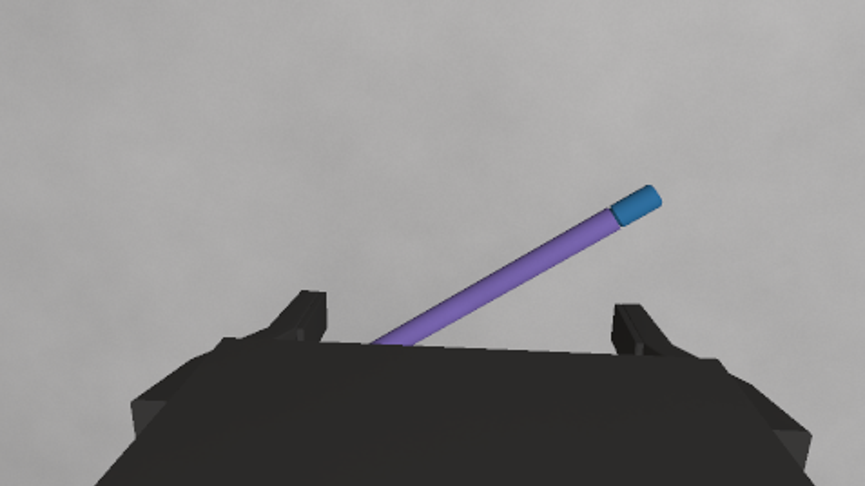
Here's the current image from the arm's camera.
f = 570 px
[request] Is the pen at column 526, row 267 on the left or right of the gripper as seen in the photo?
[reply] right
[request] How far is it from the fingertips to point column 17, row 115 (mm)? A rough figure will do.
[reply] 153
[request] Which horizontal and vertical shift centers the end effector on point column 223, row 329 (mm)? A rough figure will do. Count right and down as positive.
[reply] [-84, 11]
